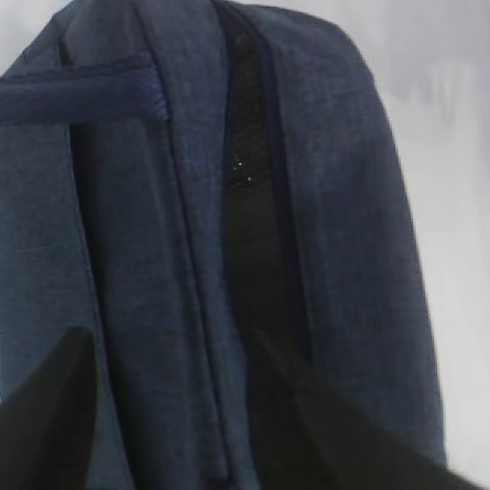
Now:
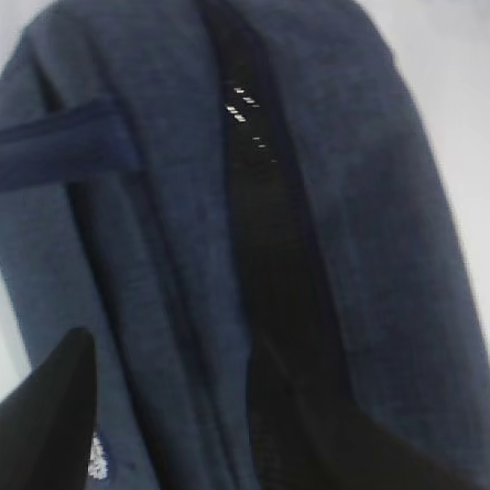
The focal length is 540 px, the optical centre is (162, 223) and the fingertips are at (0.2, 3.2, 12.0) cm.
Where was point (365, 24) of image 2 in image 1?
[352, 49]
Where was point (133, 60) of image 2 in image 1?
[168, 33]
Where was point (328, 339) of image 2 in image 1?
[297, 317]
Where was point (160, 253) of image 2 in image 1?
[174, 192]
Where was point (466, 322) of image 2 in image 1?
[417, 309]
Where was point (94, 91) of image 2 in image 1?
[132, 50]
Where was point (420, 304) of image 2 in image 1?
[378, 293]
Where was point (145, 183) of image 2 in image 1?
[169, 129]
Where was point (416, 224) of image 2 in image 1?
[380, 219]
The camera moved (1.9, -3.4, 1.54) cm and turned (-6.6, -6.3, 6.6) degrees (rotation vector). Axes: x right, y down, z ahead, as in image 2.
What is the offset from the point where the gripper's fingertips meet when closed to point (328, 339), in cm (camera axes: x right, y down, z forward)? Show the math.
Match in image 1: (297, 317)
Lens distortion: small
Without the rotation = (297, 317) rotated by (6.6, 6.3, -6.6) degrees = (367, 236)
Parallax in y = 236 - 339 = -103 px
Pixels from centre = 236 - 223 = 13 px
Depth = (focal length · move down - pixels from centre · move ahead) / parallax = (540 · (-3.4) - 13 · 1.54) / (-103) = (-1836 - 20.02) / (-103) = -1856.02 / (-103) = 18.0 cm
Right of the camera = (x - centre x) · depth / focal length = (328 - 162) · 18.0 / 540 = 5.5 cm
Down from the camera = (y - centre y) · depth / focal length = (339 - 223) · 18.0 / 540 = 3.9 cm
From the fingertips = (right, down, depth) - fingertips = (5.5, 3.9, 18.0) - (0.2, 3.2, 12.0) = (5.3, 0.7, 6.0) cm
Is that point where the fingertips would close? no
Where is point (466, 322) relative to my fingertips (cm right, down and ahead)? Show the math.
Match in image 1: (417, 309)
Lens distortion: small
Without the rotation = (417, 309) rotated by (6.6, 6.3, -6.6) degrees = (496, 215)
Parallax in y = 215 - 322 = -107 px
Pixels from centre = 215 - 223 = -8 px
Depth = (focal length · move down - pixels from centre · move ahead) / parallax = (540 · (-3.4) - (-8) · 1.54) / (-107) = (-1836 - (-12.32)) / (-107) = -1823.68 / (-107) = 17.0 cm
Right of the camera = (x - centre x) · depth / focal length = (466 - 162) · 17.0 / 540 = 9.6 cm
Down from the camera = (y - centre y) · depth / focal length = (322 - 223) · 17.0 / 540 = 3.1 cm
From the fingertips = (right, down, depth) - fingertips = (9.6, 3.1, 17.0) - (0.2, 3.2, 12.0) = (9.4, -0.1, 5.0) cm
Is that point where the fingertips would close? no
